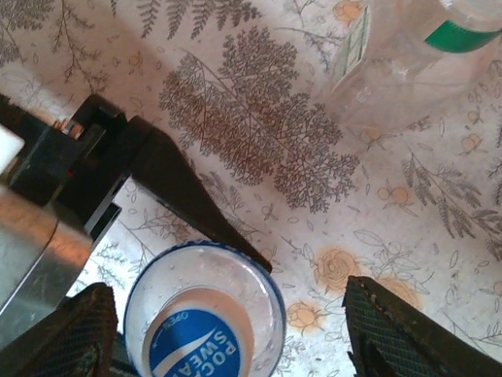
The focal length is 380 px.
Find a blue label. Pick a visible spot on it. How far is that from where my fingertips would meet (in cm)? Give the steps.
Where the fingertips would meet: at (230, 298), depth ~ 9.6 cm
Blue label: at (194, 358), depth ~ 10.3 cm
Ahead = object depth - fingertip depth = 10.3 - 9.6 = 0.7 cm
Right of the fingertips ~ -1.0 cm
Down from the fingertips ~ 1.9 cm
Distance = sqrt(ahead**2 + right**2 + down**2) = sqrt(0.7**2 + (-1.0)**2 + 1.9**2) = 2.3 cm
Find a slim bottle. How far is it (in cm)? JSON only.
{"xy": [420, 44], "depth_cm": 15.6}
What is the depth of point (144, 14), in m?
0.286
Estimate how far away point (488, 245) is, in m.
0.254
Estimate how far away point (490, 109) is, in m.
0.264
